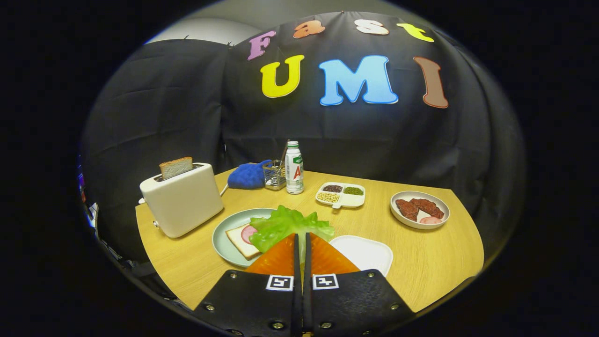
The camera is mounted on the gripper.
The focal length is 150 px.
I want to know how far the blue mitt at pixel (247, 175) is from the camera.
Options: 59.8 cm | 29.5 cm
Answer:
59.8 cm
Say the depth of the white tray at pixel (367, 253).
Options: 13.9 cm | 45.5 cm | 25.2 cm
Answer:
25.2 cm
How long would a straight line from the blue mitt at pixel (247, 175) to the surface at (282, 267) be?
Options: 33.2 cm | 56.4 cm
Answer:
56.4 cm
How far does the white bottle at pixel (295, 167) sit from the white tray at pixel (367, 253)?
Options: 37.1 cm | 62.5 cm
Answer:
37.1 cm
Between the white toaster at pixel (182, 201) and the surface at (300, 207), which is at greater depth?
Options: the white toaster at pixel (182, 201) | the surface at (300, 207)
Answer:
the surface at (300, 207)
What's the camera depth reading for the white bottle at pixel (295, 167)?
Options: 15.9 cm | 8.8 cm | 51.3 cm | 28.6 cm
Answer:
51.3 cm
